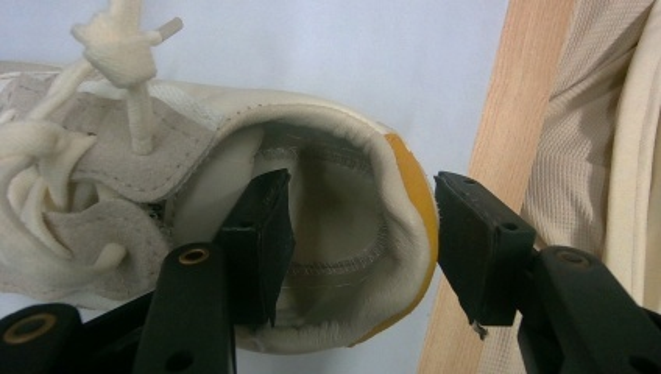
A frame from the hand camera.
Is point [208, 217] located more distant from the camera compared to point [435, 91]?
Nope

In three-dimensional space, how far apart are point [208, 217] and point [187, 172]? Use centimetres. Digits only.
1.7

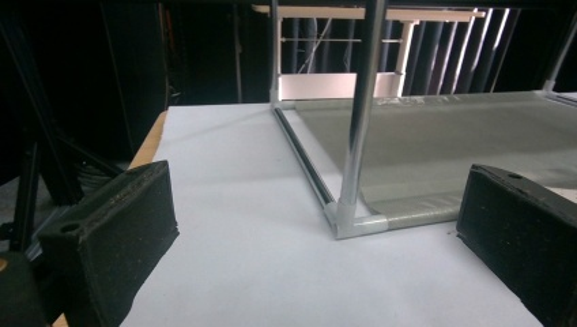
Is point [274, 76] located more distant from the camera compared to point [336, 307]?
Yep

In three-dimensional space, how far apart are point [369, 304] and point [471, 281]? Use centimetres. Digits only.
6.2

